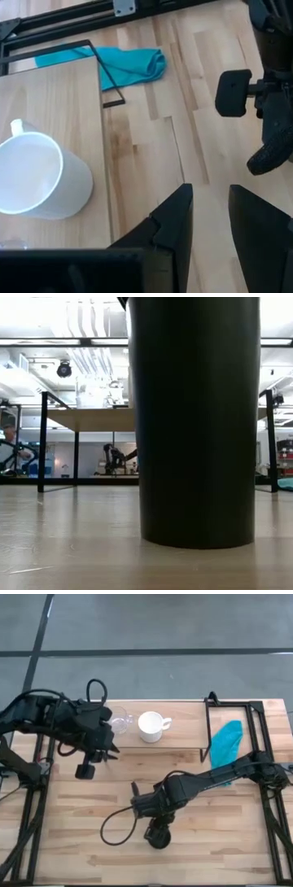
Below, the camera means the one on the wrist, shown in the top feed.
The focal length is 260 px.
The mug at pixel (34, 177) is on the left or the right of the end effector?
left

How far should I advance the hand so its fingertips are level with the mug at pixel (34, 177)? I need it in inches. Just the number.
7.2

